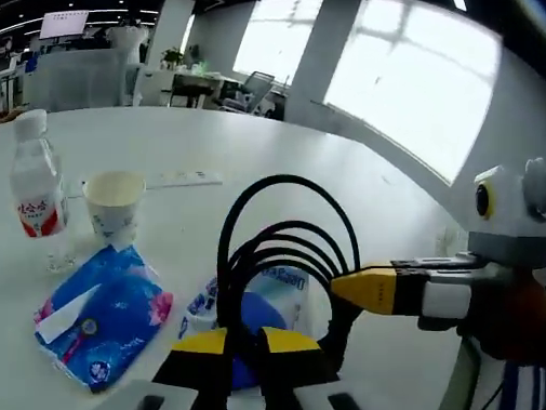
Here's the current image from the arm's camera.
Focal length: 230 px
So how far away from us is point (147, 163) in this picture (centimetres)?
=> Point (147, 163) sits about 40.9 cm away.
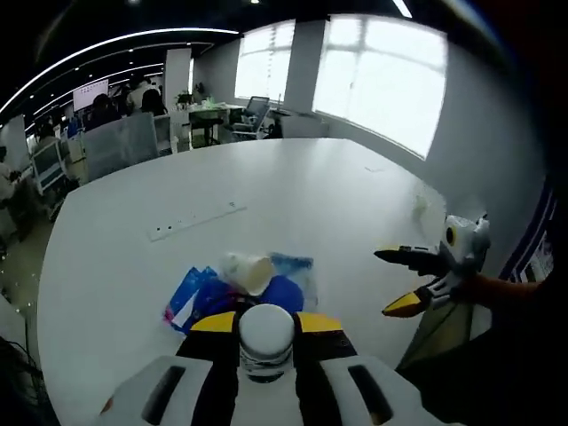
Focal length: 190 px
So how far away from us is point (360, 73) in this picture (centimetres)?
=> Point (360, 73) sits about 148.6 cm away.
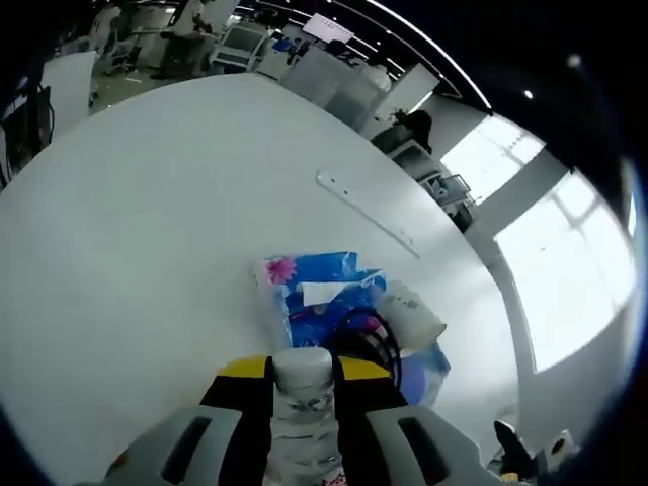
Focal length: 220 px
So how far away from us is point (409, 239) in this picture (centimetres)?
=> Point (409, 239) sits about 41.8 cm away.
